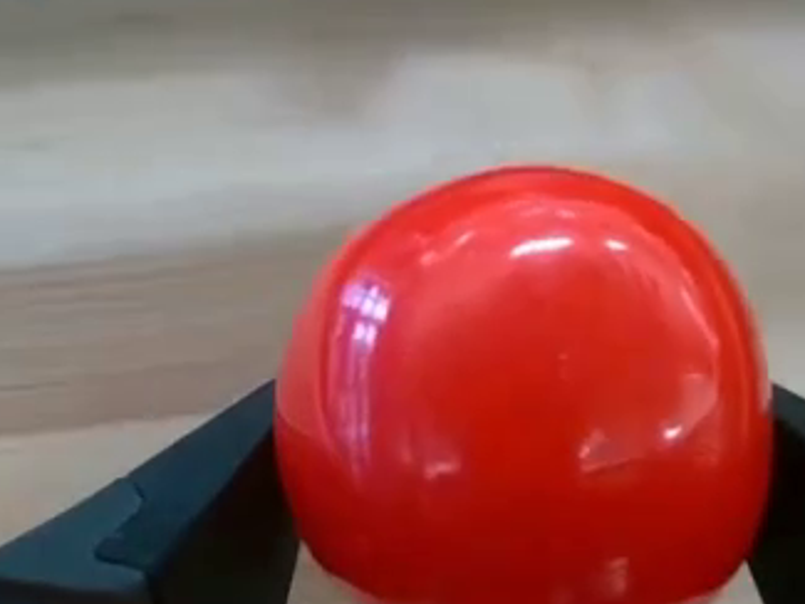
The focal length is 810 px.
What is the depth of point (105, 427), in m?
0.149
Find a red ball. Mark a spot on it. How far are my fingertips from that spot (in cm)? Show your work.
Where the fingertips would meet: pixel (522, 413), depth ≈ 10.9 cm
Red ball: pixel (526, 422), depth ≈ 7.0 cm
Ahead = object depth − fingertip depth = 7.0 − 10.9 = -3.9 cm
Right of the fingertips ≈ -0.3 cm
Down from the fingertips ≈ -0.6 cm
Total distance = √(ahead² + right² + down²) = √((-3.9)² + (-0.3)² + (-0.6)²) = 4.0 cm
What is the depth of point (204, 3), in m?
0.181
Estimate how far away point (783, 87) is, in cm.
18.8
